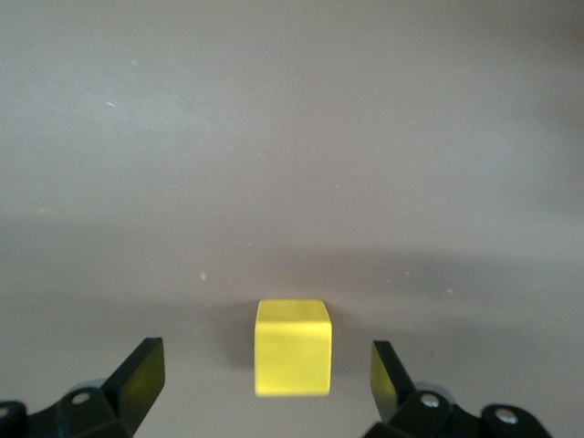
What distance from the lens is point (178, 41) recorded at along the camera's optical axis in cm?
25.2

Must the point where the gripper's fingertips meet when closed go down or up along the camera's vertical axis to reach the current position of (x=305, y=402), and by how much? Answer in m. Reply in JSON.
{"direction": "down", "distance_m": 0.088}

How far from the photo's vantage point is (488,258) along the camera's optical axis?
0.272m

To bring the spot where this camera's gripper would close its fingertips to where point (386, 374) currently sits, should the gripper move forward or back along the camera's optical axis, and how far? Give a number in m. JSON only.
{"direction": "back", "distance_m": 0.042}

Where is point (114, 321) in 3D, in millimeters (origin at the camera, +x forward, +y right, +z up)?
(275, -141, -79)

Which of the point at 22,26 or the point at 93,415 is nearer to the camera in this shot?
the point at 93,415

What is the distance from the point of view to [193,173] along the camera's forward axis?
26.3 centimetres

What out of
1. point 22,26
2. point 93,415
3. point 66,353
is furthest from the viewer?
point 66,353

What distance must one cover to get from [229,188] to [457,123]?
0.176m

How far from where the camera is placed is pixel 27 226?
266mm

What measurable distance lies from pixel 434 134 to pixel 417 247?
0.282ft

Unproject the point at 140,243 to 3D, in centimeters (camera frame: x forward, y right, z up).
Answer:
(26.8, -11.7, -1.7)

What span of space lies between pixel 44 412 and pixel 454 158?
272 millimetres

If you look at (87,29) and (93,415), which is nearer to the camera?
(93,415)

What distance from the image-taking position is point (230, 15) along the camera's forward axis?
0.251m

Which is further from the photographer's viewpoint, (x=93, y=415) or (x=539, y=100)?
(x=539, y=100)

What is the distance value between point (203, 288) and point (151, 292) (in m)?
0.040

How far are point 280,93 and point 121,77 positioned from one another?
0.381 ft

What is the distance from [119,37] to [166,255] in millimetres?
161

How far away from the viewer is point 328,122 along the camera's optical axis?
0.851ft

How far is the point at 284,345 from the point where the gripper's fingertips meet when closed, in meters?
0.066

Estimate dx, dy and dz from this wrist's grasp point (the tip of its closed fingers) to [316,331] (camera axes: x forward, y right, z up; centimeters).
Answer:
(6.1, 2.5, -1.1)

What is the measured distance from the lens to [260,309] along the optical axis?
0.829 ft

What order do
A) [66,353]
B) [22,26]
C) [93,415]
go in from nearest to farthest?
[93,415]
[22,26]
[66,353]

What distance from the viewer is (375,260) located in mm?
271

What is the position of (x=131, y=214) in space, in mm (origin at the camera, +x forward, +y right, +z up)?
(266, -123, 4)

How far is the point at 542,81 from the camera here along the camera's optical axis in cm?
25.8
